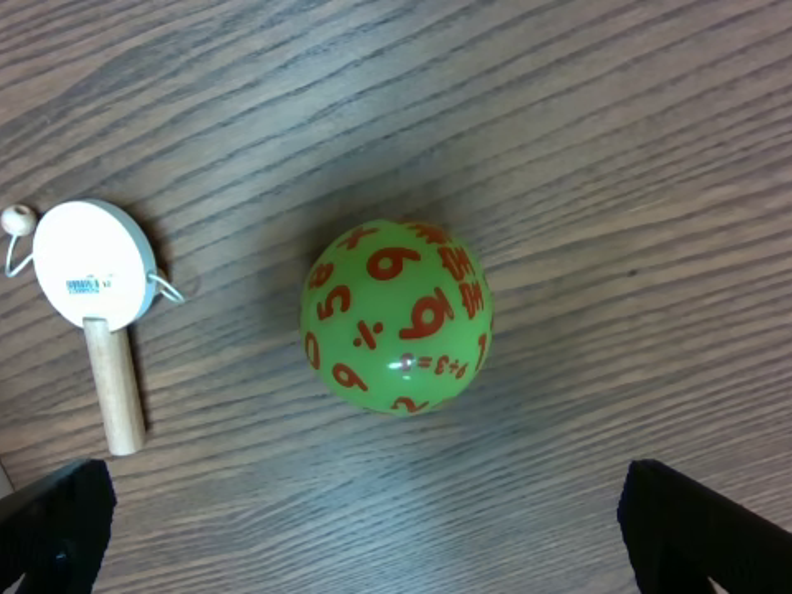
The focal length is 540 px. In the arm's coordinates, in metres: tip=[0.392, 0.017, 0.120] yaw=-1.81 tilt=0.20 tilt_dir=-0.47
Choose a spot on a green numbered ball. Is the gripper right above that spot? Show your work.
Green numbered ball: pixel (398, 296)
Where the gripper would land: (349, 362)
Gap right in the image ≈ 0.014 m
Gap up in the image ≈ 0.021 m
Image right, in the arm's axes = (cos(yaw), sin(yaw)) = (cos(-1.81), sin(-1.81)) = (-0.237, -0.972)
Image up, in the arm's axes = (-sin(yaw), cos(yaw)) = (0.972, -0.237)
Move = gap right * image right + gap up * image up = 0.014 * (-0.237, -0.972) + 0.021 * (0.972, -0.237) = (0.017, -0.019) m
Target = tip + move = (0.392, 0.017) + (0.017, -0.019) = (0.409, -0.002) m
Length of the move = sqrt(0.017^2 + (-0.019)^2) = 0.025 m
Lined up (within 0.02 m)? 0.025 >= 0.02, so no
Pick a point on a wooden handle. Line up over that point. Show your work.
Wooden handle: pixel (108, 344)
Where the gripper would land: (349, 362)
Gap right in the image ≈ -0.092 m
Gap up in the image ≈ -0.010 m (measured parallel to the ground, though from here the point appears above the landing spot)
Image right, in the arm's axes = (cos(yaw), sin(yaw)) = (cos(-1.81), sin(-1.81)) = (-0.237, -0.972)
Image up, in the arm's axes = (-sin(yaw), cos(yaw)) = (0.972, -0.237)
Move = gap right * image right + gap up * image up = -0.092 * (-0.237, -0.972) + (-0.010) * (0.972, -0.237) = (0.012, 0.092) m
Target = tip + move = (0.392, 0.017) + (0.012, 0.092) = (0.404, 0.109) m
Length of the move = sqrt(0.012^2 + 0.092^2) = 0.093 m
Lined up before the move (within 0.02 m)? 0.093 >= 0.02, so no
